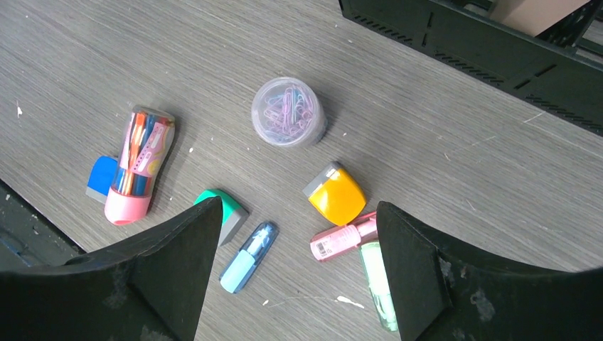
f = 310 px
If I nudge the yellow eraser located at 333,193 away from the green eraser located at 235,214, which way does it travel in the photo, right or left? right
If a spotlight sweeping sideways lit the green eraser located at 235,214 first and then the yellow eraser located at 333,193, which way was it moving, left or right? right
